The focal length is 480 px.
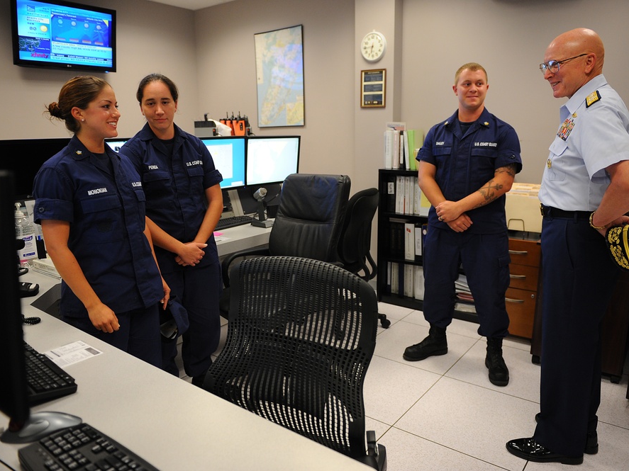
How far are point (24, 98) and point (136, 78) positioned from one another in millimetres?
1085

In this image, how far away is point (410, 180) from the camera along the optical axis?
3613 millimetres

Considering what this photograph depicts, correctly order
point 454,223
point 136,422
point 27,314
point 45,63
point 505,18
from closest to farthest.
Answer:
point 136,422
point 27,314
point 454,223
point 505,18
point 45,63

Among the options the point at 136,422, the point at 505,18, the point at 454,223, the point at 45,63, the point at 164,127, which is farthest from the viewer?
the point at 45,63

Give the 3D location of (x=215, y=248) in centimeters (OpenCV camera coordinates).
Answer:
(-49, 7, 238)

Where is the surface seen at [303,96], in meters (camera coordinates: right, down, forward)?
(-0.10, -1.33, 4.56)

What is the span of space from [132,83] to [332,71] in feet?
6.84

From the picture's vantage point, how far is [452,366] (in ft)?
9.20

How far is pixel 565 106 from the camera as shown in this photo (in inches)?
74.8

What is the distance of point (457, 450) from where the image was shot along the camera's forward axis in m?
2.04

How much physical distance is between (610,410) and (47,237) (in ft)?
8.55

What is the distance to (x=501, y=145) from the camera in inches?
102

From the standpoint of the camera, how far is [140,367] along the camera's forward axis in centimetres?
130

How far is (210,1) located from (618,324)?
4607 mm

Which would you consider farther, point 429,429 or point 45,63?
point 45,63

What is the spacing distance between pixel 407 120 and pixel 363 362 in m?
3.05

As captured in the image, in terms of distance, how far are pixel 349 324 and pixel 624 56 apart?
9.40 feet

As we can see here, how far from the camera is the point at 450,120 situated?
2.74 metres

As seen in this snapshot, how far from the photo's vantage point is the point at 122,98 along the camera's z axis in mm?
4788

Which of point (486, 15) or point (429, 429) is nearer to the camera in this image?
point (429, 429)

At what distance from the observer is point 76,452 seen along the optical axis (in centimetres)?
89

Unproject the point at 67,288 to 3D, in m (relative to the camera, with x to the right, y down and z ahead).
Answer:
(-0.89, 0.19, 1.73)

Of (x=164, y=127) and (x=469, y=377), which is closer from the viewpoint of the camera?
(x=164, y=127)
